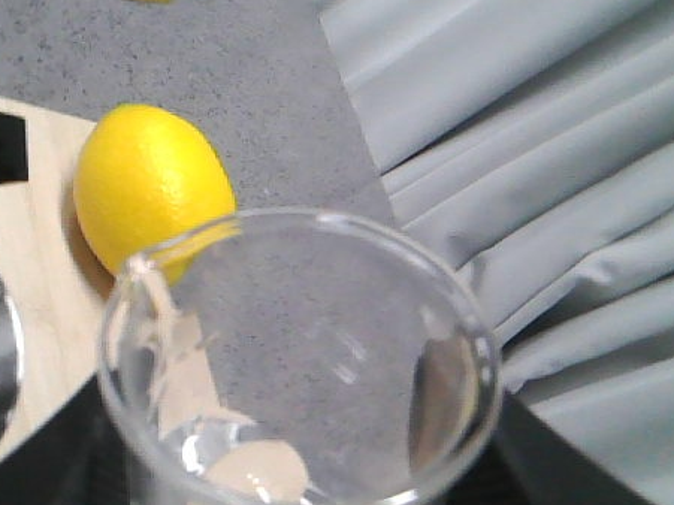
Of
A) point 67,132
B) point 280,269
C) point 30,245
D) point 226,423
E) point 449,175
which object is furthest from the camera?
point 449,175

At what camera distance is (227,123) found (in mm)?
500

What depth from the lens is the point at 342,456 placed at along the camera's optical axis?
0.420 ft

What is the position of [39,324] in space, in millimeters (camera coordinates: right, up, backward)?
(-116, -28, -283)

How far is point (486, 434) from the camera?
3.44 inches

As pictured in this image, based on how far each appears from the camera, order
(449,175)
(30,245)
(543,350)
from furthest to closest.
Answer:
1. (449,175)
2. (543,350)
3. (30,245)

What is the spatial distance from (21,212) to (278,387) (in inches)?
8.39

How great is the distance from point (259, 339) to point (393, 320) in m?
0.022

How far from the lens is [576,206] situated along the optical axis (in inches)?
22.88

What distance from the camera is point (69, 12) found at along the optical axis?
16.04 inches

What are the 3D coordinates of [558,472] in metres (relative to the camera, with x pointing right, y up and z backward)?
(0.024, -0.023, -0.082)

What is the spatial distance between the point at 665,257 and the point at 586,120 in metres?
0.121

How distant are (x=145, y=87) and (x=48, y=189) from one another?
0.474ft

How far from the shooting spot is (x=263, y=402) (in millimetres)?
128

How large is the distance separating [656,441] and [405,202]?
269mm

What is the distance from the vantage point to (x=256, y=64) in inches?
22.62

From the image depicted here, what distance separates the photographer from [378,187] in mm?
666

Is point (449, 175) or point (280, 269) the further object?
point (449, 175)

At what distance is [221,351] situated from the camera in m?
0.119

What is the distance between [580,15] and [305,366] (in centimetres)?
55.5

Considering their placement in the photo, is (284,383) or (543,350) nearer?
(284,383)

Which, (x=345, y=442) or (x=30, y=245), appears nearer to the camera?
(x=345, y=442)

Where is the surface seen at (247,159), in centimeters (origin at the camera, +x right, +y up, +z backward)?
(-6.2, 6.5, -50.0)
